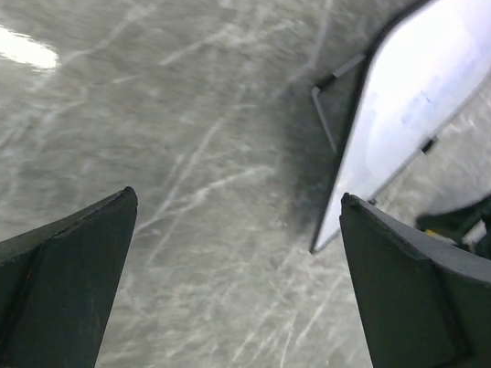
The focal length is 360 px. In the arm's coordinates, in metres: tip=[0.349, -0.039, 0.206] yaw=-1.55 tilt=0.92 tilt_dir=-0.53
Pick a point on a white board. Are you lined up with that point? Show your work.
White board: at (432, 62)
Going straight down, the gripper lands at: (119, 151)
Gap right in the picture ≈ 0.191 m
Gap up in the picture ≈ 0.074 m
Picture right, in the arm's axes = (cos(yaw), sin(yaw)) = (cos(-1.55), sin(-1.55)) = (0.021, -1.000)
Picture up, in the arm's axes = (-sin(yaw), cos(yaw)) = (1.000, 0.021)
Move = gap right × picture right + gap up × picture up = 0.191 × (0.021, -1.000) + 0.074 × (1.000, 0.021) = (0.078, -0.189) m
New position = tip + move = (0.349, -0.039) + (0.078, -0.189) = (0.427, -0.228) m
Length of the move = √(0.078² + (-0.189)²) = 0.204 m
Lined up (within 0.02 m)? 0.204 ≥ 0.02, so no
